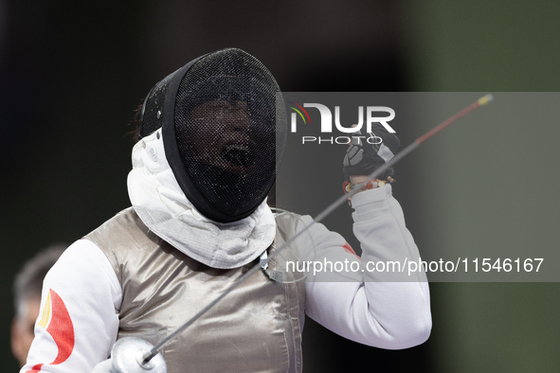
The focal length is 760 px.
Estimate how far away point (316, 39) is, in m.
1.882
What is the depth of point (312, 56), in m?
1.870
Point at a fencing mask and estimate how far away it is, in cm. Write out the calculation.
Pixel: (221, 132)
Opposite edges: (207, 54), (234, 221)
Span in pixels = sqrt((234 - 207)^2 + (221 - 54)^2) = 169 px
Actual span ≈ 29.0 cm
Distance = focal length * actual span / span in pixels = 760 * 29.0 / 169 = 130.4 cm
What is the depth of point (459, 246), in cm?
145.4
